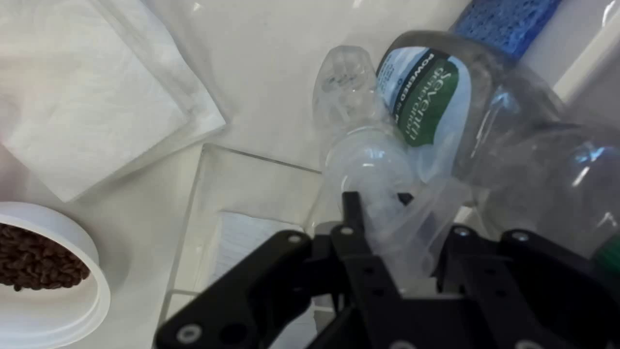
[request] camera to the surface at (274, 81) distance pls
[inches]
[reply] About 10.8 in.
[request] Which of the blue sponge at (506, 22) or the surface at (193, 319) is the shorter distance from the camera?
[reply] The surface at (193, 319) is the nearer one.
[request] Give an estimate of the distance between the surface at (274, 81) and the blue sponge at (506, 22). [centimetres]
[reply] I'd say 16.3 cm.
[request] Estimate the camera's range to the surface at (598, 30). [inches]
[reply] It's 7.2 in away.
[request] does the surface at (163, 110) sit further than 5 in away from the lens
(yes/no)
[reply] yes
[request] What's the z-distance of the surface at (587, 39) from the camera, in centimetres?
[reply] Approximately 18.4 cm.
